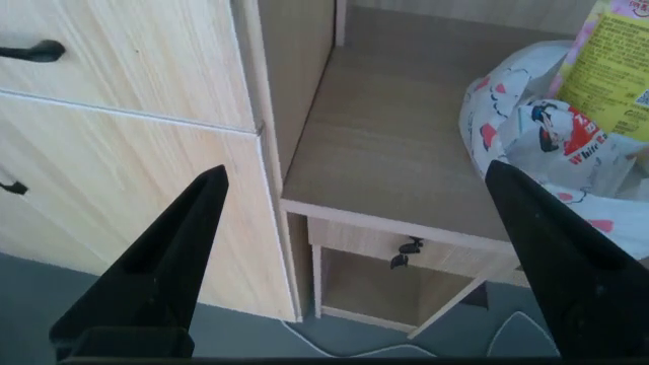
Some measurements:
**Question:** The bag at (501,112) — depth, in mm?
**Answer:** It's 359mm away.

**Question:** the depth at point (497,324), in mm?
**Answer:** Maybe 1047mm.

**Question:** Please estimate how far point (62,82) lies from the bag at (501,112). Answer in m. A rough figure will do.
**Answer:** 0.45m or so.

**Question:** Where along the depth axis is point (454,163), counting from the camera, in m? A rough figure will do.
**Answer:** About 0.45m from the camera.

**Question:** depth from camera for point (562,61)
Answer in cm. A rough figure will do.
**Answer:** I'd say 41cm.

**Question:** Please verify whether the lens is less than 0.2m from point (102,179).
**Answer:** No.

